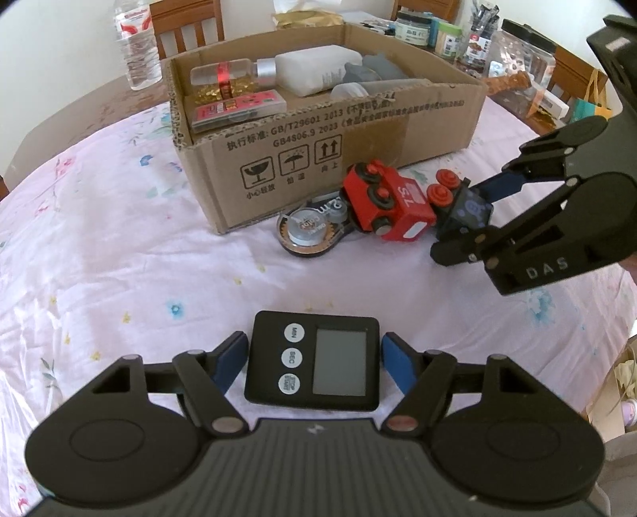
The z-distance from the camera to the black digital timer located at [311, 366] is 13.6 cm.
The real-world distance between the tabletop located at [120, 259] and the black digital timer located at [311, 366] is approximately 16.0 cm.
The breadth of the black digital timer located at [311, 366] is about 6.4 cm.
